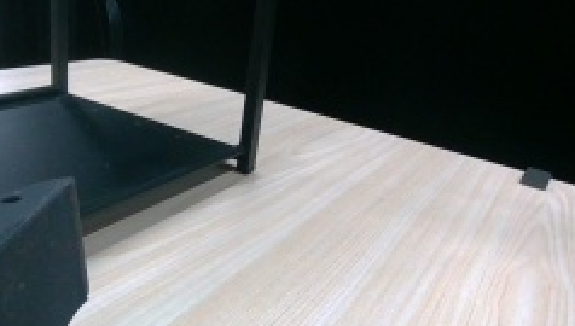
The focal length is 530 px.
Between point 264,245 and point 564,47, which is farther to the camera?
point 564,47

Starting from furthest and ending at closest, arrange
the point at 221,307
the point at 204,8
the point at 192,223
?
the point at 204,8 > the point at 192,223 > the point at 221,307

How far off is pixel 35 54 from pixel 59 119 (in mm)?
1146

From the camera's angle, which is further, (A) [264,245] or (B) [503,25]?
(B) [503,25]

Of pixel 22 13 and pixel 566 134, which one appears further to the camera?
pixel 22 13

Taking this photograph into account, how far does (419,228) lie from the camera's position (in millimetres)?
307

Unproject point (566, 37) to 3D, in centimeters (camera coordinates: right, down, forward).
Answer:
(47.0, -21.2, 87.3)

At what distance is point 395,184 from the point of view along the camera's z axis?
1.206ft

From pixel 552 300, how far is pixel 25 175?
0.280 metres

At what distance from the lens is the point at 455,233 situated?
1.004ft

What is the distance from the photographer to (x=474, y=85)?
3.173ft

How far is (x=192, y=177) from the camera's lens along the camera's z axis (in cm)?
33.6

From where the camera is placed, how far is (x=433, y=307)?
0.761 feet

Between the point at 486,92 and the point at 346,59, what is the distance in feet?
0.958

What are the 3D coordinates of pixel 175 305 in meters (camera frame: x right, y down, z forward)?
(-0.045, 0.057, 0.211)

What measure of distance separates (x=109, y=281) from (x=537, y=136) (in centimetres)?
88.1

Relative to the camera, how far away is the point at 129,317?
0.200m

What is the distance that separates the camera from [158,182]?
29.0 cm

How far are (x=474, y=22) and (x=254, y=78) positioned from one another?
0.740m

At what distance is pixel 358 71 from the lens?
3.566 ft

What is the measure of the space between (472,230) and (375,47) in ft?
2.608

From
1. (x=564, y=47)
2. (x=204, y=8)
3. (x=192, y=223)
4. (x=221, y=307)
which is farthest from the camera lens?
(x=204, y=8)

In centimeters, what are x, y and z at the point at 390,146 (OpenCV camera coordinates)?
(8.8, -1.5, 45.0)
